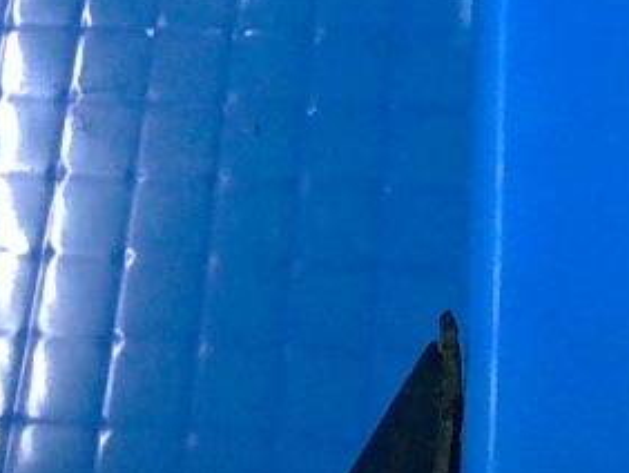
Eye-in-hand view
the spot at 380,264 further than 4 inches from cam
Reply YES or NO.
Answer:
YES
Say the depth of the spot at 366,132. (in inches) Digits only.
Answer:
9.0
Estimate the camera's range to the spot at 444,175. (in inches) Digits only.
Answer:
8.8
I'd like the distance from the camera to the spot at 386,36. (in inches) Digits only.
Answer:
9.2
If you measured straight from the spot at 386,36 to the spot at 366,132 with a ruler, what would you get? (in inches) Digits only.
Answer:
1.1
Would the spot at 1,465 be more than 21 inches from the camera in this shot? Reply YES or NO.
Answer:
NO
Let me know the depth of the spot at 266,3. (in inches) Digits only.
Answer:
9.5
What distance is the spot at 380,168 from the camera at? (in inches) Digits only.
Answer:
9.0
